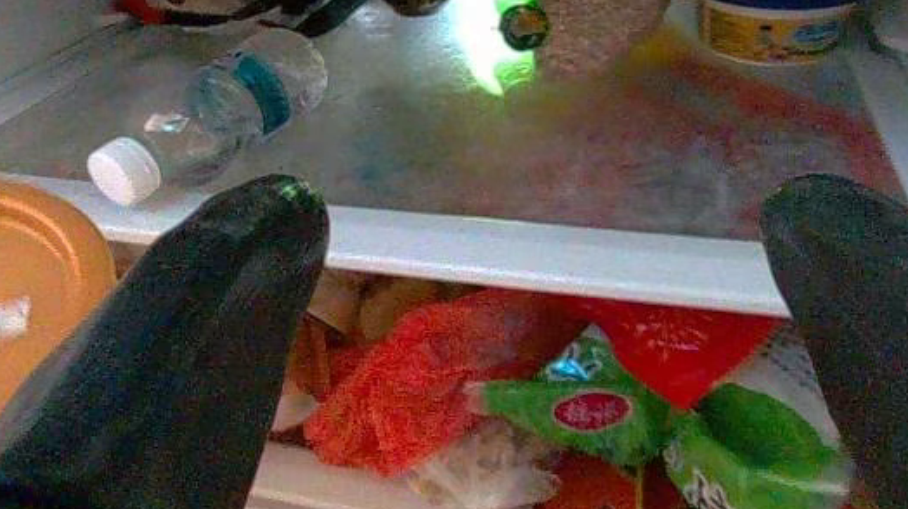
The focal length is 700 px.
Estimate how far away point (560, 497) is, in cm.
38.4
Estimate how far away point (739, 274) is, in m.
0.280
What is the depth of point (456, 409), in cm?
38.0
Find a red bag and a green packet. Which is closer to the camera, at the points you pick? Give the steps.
Red bag: pixel (397, 411), depth: about 39.5 cm
Green packet: pixel (586, 405), depth: about 35.8 cm
Compare the depths: 35.8 < 39.5
Answer: green packet
